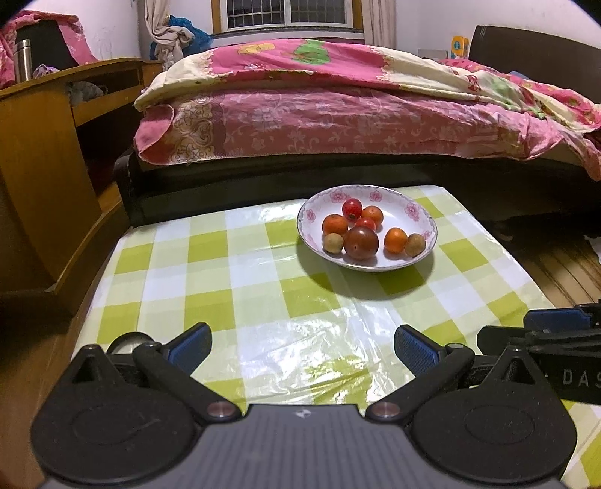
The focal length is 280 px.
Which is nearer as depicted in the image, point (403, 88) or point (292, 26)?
point (403, 88)

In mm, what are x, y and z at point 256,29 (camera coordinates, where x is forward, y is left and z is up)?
(2047, 456, 2305)

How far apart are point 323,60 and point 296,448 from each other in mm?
561

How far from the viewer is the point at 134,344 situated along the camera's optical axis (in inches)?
9.42

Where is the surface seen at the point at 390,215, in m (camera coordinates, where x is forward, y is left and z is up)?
(0.396, -0.130, 0.067)

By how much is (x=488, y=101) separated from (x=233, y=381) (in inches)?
27.98

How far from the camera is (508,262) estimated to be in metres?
0.317

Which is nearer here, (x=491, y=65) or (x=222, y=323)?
(x=222, y=323)

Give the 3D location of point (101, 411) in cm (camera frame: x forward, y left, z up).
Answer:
(4.7, 4.9, -3.7)

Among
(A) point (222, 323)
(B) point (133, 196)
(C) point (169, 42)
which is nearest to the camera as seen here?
(A) point (222, 323)

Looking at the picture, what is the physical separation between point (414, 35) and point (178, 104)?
3.194 m

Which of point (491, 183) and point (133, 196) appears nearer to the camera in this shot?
point (133, 196)

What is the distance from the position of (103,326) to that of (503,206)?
0.816 metres

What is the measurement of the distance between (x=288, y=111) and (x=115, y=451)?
1.425 ft

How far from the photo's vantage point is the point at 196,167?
39.7cm

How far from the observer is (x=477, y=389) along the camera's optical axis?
2.33 inches

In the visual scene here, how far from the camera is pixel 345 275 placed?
328mm

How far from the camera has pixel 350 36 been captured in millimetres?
2181

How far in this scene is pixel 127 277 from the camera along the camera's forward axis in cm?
31.8

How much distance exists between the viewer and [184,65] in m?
0.411

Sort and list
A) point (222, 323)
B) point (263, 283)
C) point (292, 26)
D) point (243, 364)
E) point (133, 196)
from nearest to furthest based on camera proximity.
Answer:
1. point (243, 364)
2. point (222, 323)
3. point (263, 283)
4. point (133, 196)
5. point (292, 26)

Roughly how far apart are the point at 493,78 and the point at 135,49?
2812 mm

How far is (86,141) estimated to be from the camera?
73.5 centimetres
